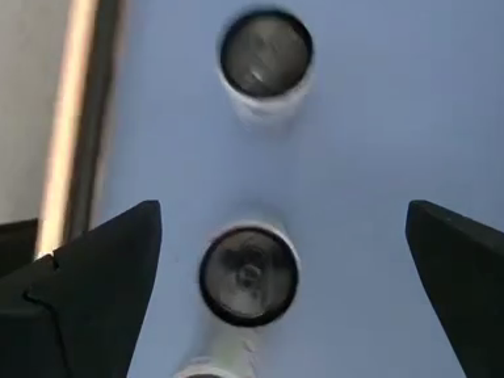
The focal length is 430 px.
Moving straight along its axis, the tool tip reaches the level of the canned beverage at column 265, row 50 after one hundred thirty-nine millimetres.
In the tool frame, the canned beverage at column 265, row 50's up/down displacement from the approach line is twenty-four millimetres up.
